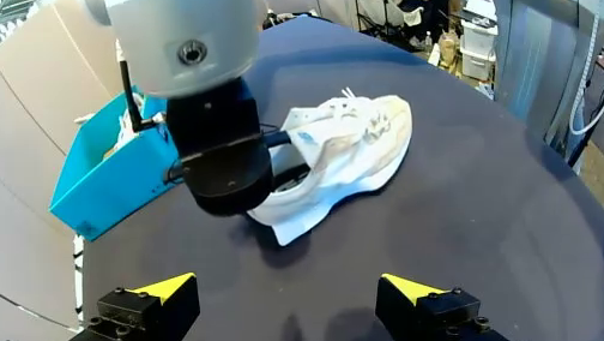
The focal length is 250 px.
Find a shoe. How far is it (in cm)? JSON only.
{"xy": [346, 149], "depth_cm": 28.6}
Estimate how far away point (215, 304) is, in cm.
31.2
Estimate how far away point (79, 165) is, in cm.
52.8
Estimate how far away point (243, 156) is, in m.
0.18
